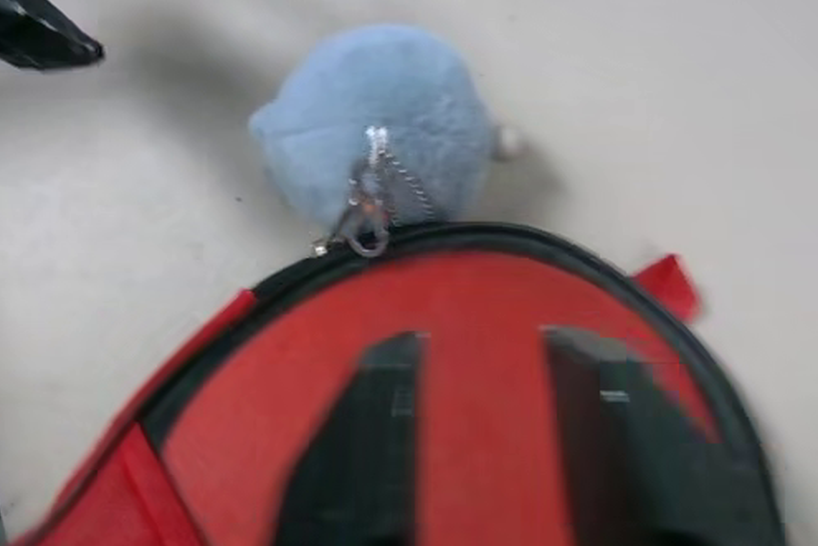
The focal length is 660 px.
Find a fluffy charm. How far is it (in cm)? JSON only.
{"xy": [375, 134], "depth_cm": 21.1}
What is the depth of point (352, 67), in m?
0.211
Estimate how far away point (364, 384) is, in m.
0.082
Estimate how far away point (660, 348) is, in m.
0.206
